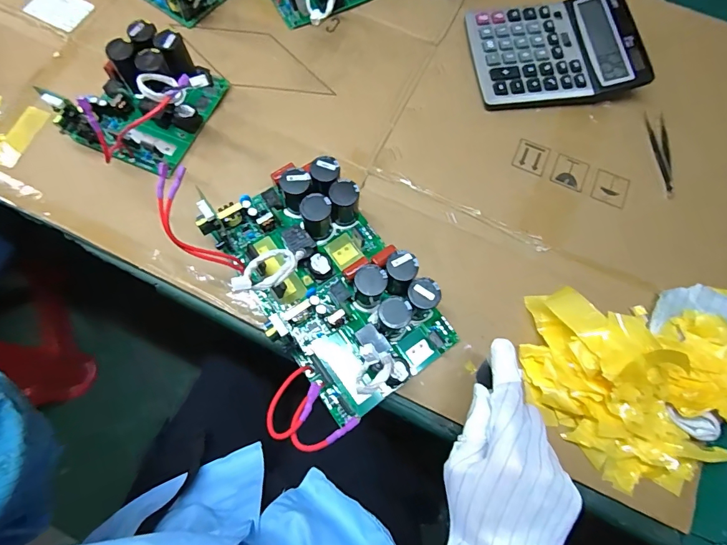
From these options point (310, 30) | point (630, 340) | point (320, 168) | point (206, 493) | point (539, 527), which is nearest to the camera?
point (539, 527)

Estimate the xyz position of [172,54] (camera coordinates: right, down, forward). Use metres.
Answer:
(-0.199, -0.226, 0.426)

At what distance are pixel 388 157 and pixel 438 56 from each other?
0.162m

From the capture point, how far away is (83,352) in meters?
1.085

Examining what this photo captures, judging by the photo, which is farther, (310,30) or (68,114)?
(310,30)

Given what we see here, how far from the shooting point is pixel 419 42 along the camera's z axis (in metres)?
0.518

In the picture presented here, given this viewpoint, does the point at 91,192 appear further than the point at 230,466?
No

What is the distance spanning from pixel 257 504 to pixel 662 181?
55.5cm

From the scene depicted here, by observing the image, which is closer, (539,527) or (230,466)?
(539,527)

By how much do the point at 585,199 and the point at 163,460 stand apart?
22.63 inches

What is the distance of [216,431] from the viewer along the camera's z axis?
0.511 meters

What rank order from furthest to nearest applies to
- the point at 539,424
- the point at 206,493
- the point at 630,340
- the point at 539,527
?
the point at 206,493 → the point at 630,340 → the point at 539,424 → the point at 539,527

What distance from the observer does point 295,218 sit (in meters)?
0.429

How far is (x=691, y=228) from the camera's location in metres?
0.444

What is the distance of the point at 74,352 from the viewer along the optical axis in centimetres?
107.0

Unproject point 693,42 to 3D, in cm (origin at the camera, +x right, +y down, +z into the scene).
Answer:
(42.7, -29.8, 53.0)

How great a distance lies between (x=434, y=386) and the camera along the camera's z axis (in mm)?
380

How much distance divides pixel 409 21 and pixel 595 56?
231mm

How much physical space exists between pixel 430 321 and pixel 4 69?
590mm

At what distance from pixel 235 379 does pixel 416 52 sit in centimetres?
49.4

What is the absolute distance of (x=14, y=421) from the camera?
0.768ft

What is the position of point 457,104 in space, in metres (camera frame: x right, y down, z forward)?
(0.111, -0.198, 0.482)

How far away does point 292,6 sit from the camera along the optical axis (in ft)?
1.629
